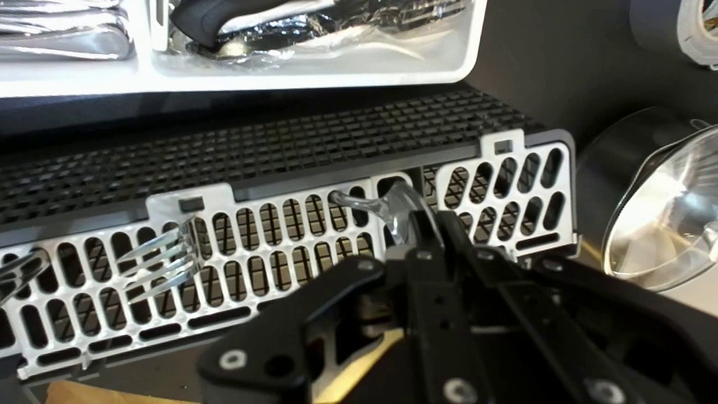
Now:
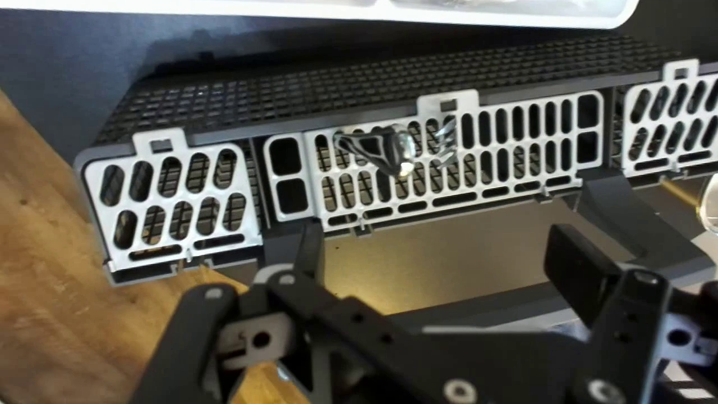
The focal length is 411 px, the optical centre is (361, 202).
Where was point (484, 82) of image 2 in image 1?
[272, 164]
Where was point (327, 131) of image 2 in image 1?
[19, 249]
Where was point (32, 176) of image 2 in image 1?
out of view
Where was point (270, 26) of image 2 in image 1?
[37, 100]
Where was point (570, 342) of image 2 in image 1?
on the gripper
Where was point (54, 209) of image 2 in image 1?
out of view
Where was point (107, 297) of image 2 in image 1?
hidden
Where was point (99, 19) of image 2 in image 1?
out of view
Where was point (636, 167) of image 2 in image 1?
hidden
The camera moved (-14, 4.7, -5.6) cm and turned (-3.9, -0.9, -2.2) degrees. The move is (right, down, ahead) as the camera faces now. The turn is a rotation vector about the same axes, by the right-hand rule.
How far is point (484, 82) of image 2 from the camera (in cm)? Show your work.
Match in image 1: (272, 164)
Lens distortion: small
Without the rotation = (272, 164) rotated by (3.9, 0.9, 2.2) degrees = (280, 132)
Shift in x = 280 - 484 = -204 px
Pixels from centre = 280 - 361 = -81 px
Depth = (focal length * move right - pixels from centre * move ahead) / shift = (411 * (-14) - (-81) * (-5.6)) / (-204) = (-5754 - 453.6) / (-204) = -6207.6 / (-204) = 30.4 cm
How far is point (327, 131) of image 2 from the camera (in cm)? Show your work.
Match in image 1: (19, 249)
Lens distortion: small
Without the rotation = (19, 249) rotated by (3.9, 0.9, 2.2) degrees = (30, 208)
Shift in x = 30 - 327 = -297 px
Pixels from centre = 30 - 361 = -331 px
Depth = (focal length * move right - pixels from centre * move ahead) / shift = (411 * (-14) - (-331) * (-5.6)) / (-297) = (-5754 - 1853.6) / (-297) = -7607.6 / (-297) = 25.6 cm
